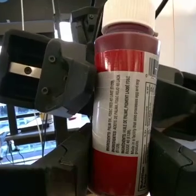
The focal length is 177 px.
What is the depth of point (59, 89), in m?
0.136
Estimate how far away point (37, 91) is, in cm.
13.3
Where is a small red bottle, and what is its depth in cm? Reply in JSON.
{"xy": [123, 103], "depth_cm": 7.7}
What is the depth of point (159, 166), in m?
0.074
